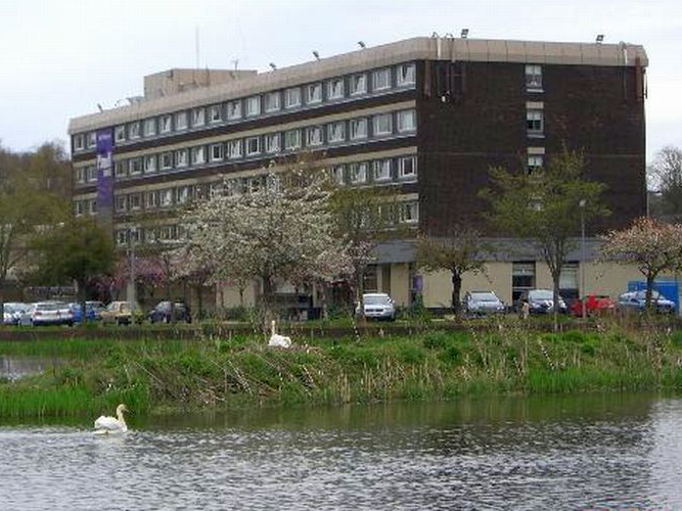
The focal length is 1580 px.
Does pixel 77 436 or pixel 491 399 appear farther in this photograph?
pixel 491 399

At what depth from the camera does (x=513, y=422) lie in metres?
42.5

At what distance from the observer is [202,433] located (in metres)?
40.6

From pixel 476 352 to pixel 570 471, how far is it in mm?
18922

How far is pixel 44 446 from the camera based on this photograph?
124ft

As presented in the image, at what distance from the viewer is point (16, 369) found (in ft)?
197

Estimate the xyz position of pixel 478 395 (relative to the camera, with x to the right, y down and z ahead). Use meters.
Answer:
(4.31, 4.39, 49.64)

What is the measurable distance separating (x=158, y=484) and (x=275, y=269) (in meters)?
42.7

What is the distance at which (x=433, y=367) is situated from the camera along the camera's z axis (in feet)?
164

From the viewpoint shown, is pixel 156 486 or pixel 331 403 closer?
pixel 156 486

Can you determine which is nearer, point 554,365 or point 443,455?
point 443,455

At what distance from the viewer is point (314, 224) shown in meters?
75.8

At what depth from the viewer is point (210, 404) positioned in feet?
150

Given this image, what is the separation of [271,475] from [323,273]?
43.5m

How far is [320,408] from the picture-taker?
46621 mm

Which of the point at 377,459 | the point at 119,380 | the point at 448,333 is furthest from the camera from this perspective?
the point at 448,333

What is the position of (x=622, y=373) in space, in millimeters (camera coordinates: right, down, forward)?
(9345, 3925, 52496)

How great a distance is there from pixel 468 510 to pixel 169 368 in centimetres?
1940

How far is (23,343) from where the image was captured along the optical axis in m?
70.9

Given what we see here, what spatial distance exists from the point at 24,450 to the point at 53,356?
92.9 feet

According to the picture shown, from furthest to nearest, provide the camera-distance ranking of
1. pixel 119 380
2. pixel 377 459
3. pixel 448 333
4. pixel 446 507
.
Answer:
pixel 448 333 → pixel 119 380 → pixel 377 459 → pixel 446 507

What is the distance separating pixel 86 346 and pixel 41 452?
92.7 ft

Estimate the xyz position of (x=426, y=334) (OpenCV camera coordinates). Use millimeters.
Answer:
(2929, 2703, 53811)
